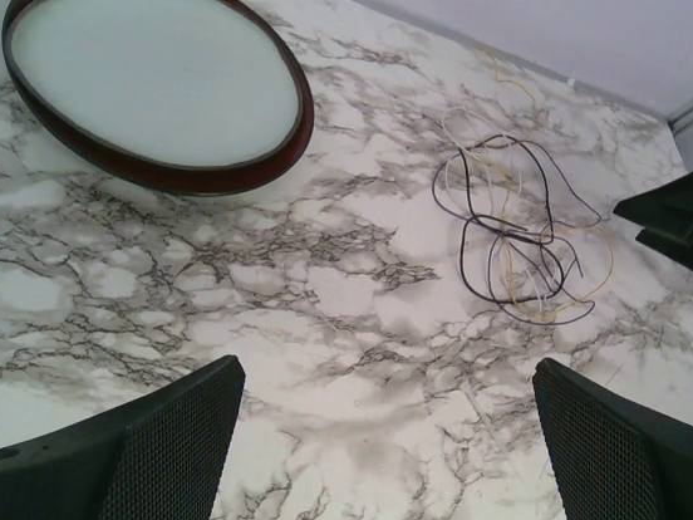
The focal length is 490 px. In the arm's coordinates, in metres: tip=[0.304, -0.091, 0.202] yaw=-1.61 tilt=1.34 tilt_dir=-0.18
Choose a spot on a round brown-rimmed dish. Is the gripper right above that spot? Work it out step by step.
Round brown-rimmed dish: pixel (241, 176)
Going straight down, the gripper lands at: (226, 445)
Gap right in the picture ≈ -0.019 m (as if seen from straight overhead; perspective puts the point's pixel right of the landing spot)
Gap up in the picture ≈ 0.179 m
Picture right, in the arm's axes = (cos(yaw), sin(yaw)) = (cos(-1.61), sin(-1.61)) = (-0.039, -0.999)
Picture up, in the arm's axes = (-sin(yaw), cos(yaw)) = (0.999, -0.039)
Move = gap right * picture right + gap up * picture up = -0.019 * (-0.039, -0.999) + 0.179 * (0.999, -0.039) = (0.180, 0.012) m
New position = tip + move = (0.304, -0.091) + (0.180, 0.012) = (0.484, -0.079) m
Distance to move = sqrt(0.180^2 + 0.012^2) = 0.180 m
Lined up (within 0.02 m)? 0.180 >= 0.02, so no
